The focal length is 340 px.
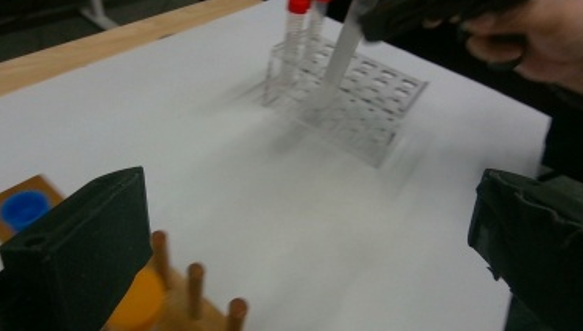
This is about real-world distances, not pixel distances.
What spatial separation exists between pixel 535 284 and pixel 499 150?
1.348ft

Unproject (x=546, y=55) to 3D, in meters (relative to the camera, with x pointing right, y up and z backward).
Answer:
(0.193, 0.083, -0.264)

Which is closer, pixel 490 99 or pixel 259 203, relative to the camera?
pixel 259 203

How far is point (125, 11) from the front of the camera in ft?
5.812

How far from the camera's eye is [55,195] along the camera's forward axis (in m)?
0.177

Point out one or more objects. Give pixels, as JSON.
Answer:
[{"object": "orange-capped tube", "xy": [134, 305]}]

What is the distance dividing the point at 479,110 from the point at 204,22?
17.69 inches

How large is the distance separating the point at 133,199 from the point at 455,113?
475 mm

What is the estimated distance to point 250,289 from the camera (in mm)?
248

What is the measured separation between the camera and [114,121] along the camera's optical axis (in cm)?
34.4

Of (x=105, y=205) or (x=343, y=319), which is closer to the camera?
(x=105, y=205)

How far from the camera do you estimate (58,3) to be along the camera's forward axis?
5.602 ft

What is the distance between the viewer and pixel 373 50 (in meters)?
0.552

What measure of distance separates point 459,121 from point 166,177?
374 mm

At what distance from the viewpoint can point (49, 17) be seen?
5.250 feet

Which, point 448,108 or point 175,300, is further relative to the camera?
point 448,108

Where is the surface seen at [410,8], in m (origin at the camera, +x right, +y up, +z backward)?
(0.079, 0.104, -0.229)

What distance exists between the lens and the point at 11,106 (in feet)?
1.089
